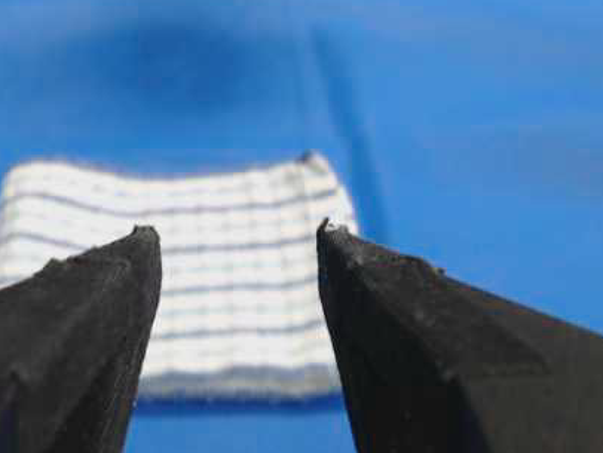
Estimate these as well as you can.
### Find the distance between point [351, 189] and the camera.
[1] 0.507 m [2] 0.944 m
1

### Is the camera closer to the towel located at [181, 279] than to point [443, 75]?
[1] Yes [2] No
1

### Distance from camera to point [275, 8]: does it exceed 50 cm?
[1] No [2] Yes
2

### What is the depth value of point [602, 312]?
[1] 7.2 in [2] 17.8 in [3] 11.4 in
2

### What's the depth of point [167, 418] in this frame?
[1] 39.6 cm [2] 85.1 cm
1

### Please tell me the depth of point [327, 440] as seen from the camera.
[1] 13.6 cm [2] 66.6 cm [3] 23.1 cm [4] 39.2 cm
4

